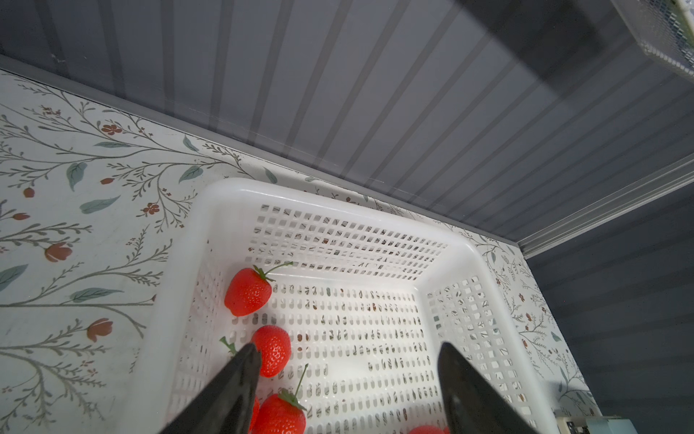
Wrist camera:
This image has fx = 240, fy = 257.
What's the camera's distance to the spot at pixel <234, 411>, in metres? Around 0.077 m
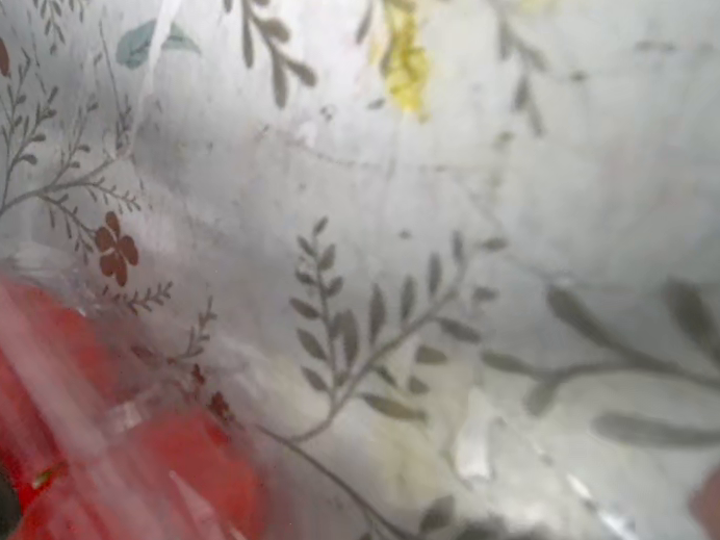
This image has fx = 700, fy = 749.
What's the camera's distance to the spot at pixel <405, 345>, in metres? Around 0.094 m
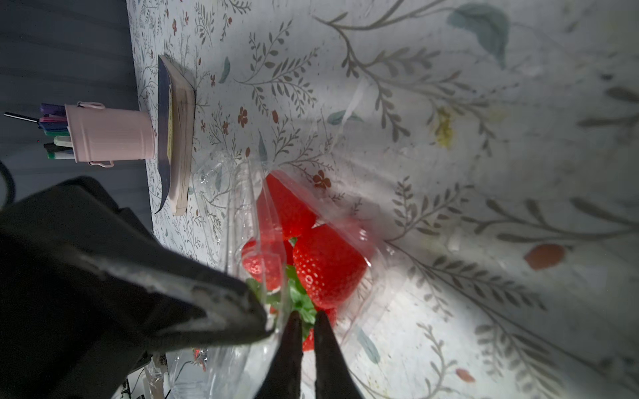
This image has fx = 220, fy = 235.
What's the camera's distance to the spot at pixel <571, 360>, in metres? Around 0.075 m
